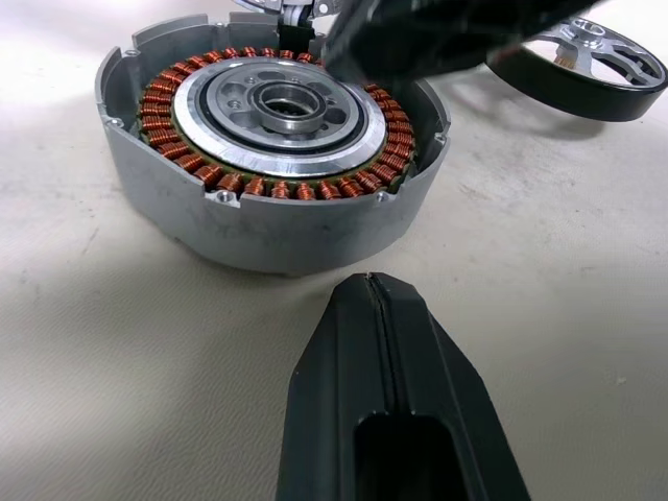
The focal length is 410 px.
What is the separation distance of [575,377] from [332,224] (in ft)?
0.225

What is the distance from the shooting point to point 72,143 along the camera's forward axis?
0.116m

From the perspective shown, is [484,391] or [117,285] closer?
[484,391]

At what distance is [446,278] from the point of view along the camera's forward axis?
0.359 ft

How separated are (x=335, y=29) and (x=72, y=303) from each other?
0.082 metres

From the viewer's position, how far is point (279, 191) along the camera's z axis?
8.4cm

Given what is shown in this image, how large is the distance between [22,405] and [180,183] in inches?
1.99

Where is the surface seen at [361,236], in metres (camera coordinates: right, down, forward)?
(0.006, -0.004, 0.095)

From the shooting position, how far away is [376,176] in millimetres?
99

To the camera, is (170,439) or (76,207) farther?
(76,207)

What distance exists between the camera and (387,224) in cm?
9.8

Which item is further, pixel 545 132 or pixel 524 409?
pixel 545 132

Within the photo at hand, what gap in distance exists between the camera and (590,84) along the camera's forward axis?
0.149 m

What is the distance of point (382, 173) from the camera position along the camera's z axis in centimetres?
10.0

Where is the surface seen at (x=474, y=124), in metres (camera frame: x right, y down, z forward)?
(0.054, -0.050, 0.158)

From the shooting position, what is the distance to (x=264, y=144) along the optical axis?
9.5 centimetres

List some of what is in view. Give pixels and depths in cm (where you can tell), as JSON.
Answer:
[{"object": "spoked rotor", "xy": [594, 62]}, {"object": "motor housing", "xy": [261, 156], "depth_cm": 9.1}]
